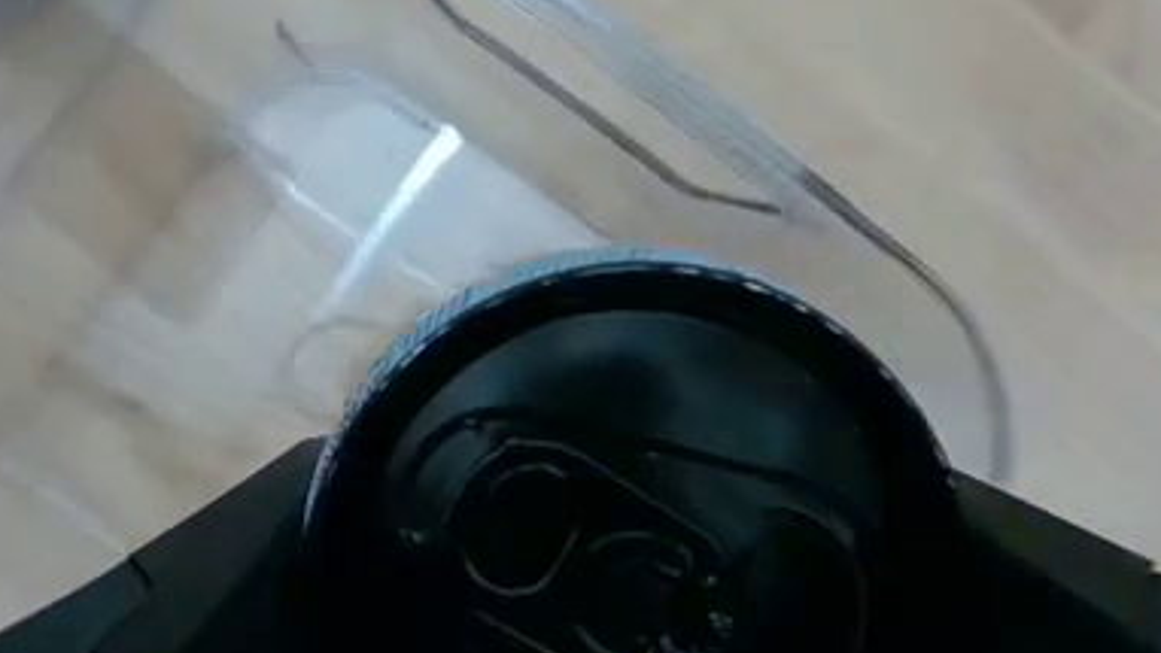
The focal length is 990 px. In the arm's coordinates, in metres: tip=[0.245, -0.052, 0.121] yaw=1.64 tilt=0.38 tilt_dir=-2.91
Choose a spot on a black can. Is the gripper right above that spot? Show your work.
Black can: at (627, 548)
Going straight down, the gripper lands at: (612, 469)
Error right in the picture ~ 0.000 m
Error up in the picture ~ -0.002 m
Picture right, in the arm's axes = (cos(yaw), sin(yaw)) = (cos(1.64), sin(1.64)) = (-0.069, 0.998)
Picture up, in the arm's axes = (-sin(yaw), cos(yaw)) = (-0.998, -0.069)
Move = error right * picture right + error up * picture up = 0.000 * (-0.069, 0.998) + (-0.002) * (-0.998, -0.069) = (0.002, 0.000) m
Goal = tip + move = (0.245, -0.052) + (0.002, 0.000) = (0.247, -0.052) m
Length of the move = sqrt(0.002**2 + 0.000**2) = 0.002 m
Lined up (within 0.02 m)? 0.002 < 0.02, so yes
